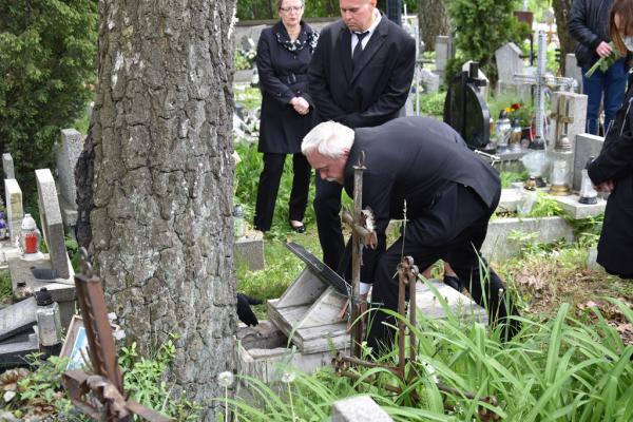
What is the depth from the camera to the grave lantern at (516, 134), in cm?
880.5
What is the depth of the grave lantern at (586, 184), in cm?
646.9
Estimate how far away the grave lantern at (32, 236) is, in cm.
553.5
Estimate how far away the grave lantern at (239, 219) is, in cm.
621.5
